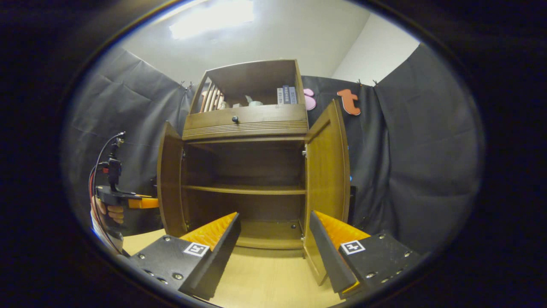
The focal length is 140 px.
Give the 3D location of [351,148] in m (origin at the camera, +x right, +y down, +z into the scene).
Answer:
(0.564, -0.075, 0.889)

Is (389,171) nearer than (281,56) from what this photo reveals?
Yes

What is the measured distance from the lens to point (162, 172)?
1.217 feet

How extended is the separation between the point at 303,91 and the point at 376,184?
0.898 meters

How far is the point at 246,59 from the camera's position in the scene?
5.605ft

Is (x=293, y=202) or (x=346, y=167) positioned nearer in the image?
(x=346, y=167)

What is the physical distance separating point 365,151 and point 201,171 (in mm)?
1113

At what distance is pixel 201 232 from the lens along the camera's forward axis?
0.092 metres

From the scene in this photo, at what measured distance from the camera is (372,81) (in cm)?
102.1

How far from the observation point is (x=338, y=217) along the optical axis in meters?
0.203

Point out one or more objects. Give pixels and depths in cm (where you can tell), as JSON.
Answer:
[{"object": "counter", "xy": [265, 282]}, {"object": "panel", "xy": [169, 179], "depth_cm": 41.5}, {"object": "cabinet", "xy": [248, 124], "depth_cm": 52.5}]

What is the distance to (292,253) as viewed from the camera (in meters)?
0.484

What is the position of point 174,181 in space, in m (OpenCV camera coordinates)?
(-0.408, 0.113, 0.445)

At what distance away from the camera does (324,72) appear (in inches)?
82.27

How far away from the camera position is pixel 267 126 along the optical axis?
1.697 ft

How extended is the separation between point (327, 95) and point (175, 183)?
121.9cm

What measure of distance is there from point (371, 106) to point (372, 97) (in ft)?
0.480

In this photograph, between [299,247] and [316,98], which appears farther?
[316,98]
